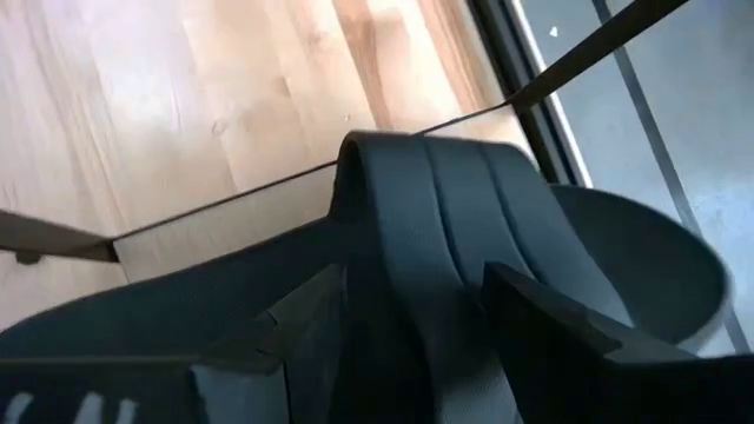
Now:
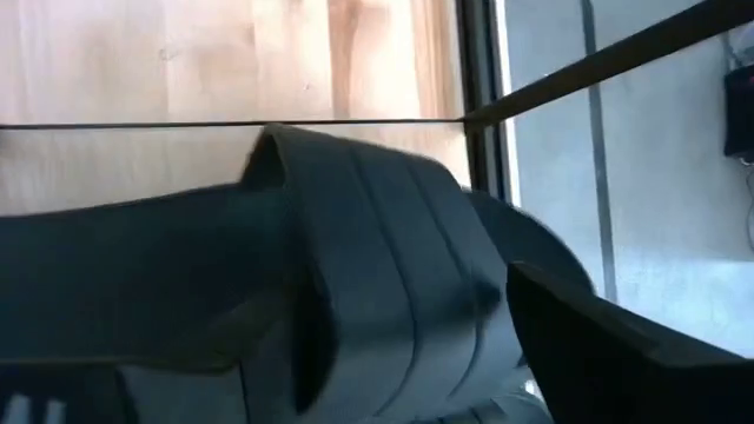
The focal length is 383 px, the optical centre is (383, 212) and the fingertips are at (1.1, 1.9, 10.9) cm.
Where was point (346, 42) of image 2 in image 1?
[371, 63]
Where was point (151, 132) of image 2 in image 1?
[233, 203]
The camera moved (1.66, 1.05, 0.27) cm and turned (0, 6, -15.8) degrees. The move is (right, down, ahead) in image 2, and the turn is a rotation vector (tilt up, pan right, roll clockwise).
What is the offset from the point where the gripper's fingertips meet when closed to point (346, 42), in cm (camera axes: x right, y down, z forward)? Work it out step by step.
Same point in image 1: (371, 63)
Lens distortion: small
Without the rotation = (371, 63) rotated by (0, -6, 15.8) degrees = (372, 59)
Disparity in x = 372 − 346 = 26 px
Pixels from centre = 372 − 383 = -11 px
Depth = (focal length × move right − pixels from centre × move ahead) / disparity = (383 × 1.66 − (-11) × 0.27) / 26 = (635.78 − (-2.97)) / 26 = 638.75 / 26 = 24.6 cm
Right of the camera = (x − centre x) × depth / focal length = (346 − 383) × 24.6 / 383 = -2.4 cm
Down from the camera = (y − centre y) × depth / focal length = (42 − 212) × 24.6 / 383 = -10.9 cm
Offset = (right, down, depth) − fingertips = (-2.4, -10.9, 24.6) − (1.1, 1.9, 10.9) = (-3.5, -12.8, 13.7) cm
Between the fingers? no
